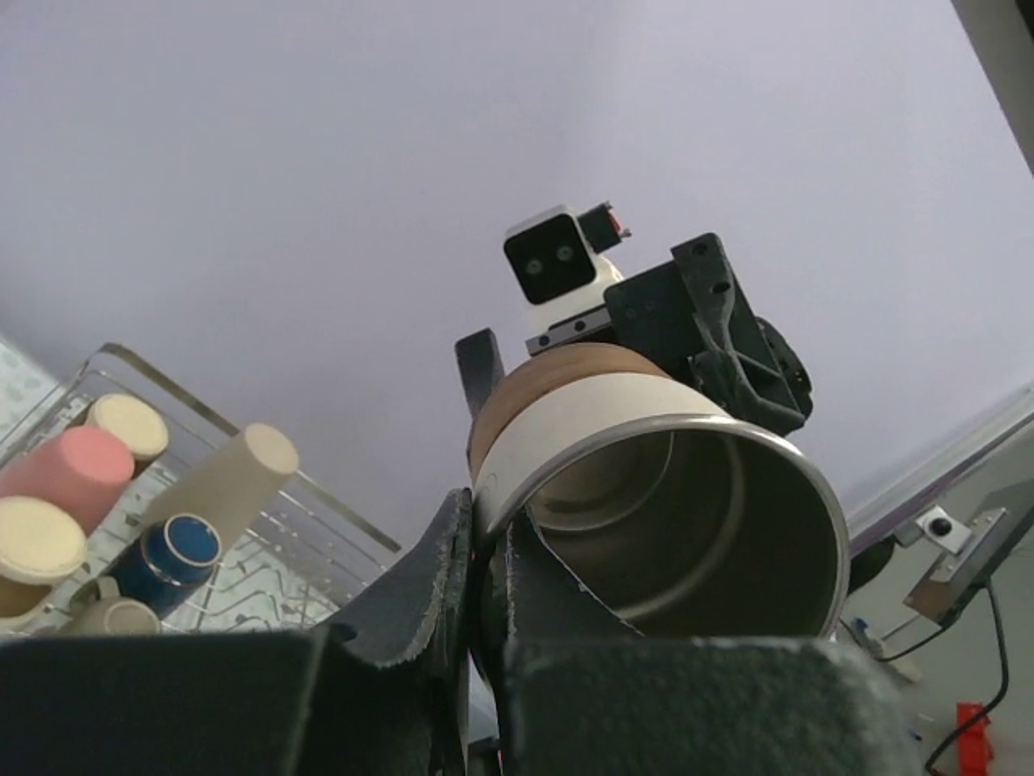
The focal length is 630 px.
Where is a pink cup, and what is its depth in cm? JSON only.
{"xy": [81, 469], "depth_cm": 43.1}
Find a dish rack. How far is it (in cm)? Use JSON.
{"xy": [311, 553], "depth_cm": 76.2}
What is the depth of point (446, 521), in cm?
11.8
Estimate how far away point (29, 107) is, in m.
0.61
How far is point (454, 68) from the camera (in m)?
0.61
